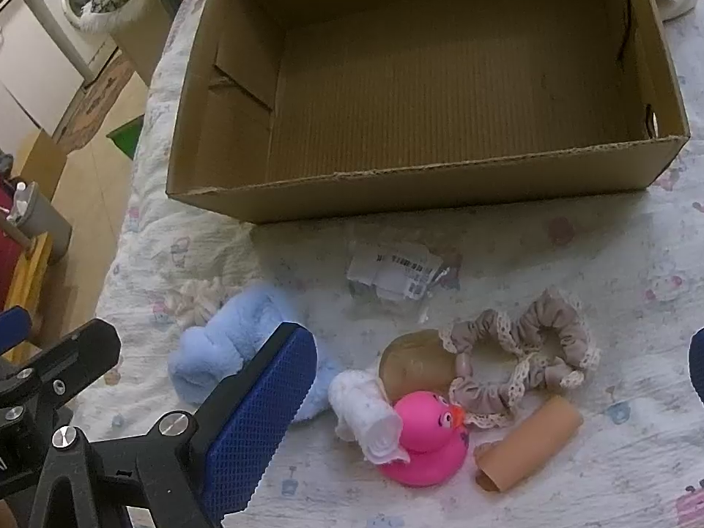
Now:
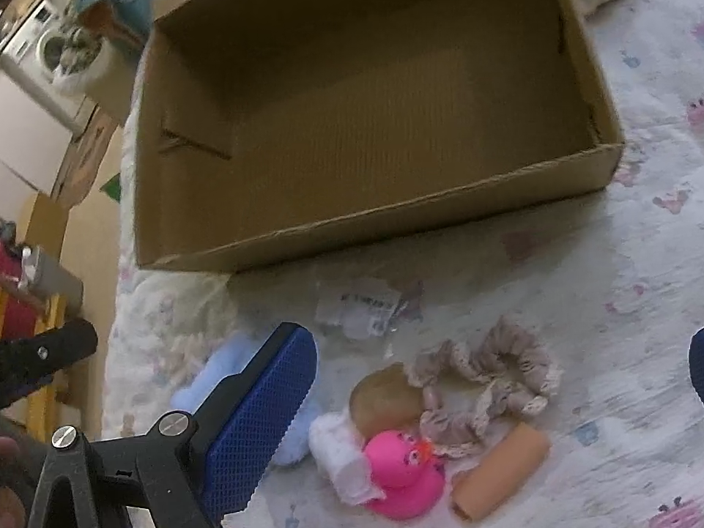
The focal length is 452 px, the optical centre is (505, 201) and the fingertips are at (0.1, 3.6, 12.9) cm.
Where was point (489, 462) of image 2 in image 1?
[517, 435]
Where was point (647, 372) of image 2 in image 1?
[681, 358]
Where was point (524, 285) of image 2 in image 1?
[565, 266]
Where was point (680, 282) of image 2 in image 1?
out of view
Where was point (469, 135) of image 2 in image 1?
[521, 121]
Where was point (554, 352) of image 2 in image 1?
[592, 331]
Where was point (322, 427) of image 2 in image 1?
[348, 382]
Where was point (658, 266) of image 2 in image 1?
[696, 262]
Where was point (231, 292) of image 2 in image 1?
[254, 242]
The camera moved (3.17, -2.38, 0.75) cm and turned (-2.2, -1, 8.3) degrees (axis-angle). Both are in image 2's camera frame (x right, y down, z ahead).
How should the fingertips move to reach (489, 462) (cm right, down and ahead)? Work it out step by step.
Same point in image 1: (517, 435)
Lens distortion: too large to triangulate
Depth by eye ≈ 18.1 cm
Right of the camera ≈ -0.7 cm
Down from the camera ≈ 11.9 cm
Offset = (right, down, depth) - fingertips = (-0.7, 11.9, 18.1) - (0.1, 3.6, 12.9) = (-0.8, 8.3, 5.2) cm
Would the fingertips close on that exact spot? no
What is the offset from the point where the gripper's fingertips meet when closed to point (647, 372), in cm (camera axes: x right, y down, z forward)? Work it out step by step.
Same point in image 1: (681, 358)
Lens distortion: too large to triangulate
Depth by eye ≈ 19.1 cm
Right of the camera ≈ 6.6 cm
Down from the camera ≈ 7.9 cm
Offset = (right, down, depth) - fingertips = (6.6, 7.9, 19.1) - (0.1, 3.6, 12.9) = (6.5, 4.3, 6.2) cm
Would the fingertips close on that exact spot? no
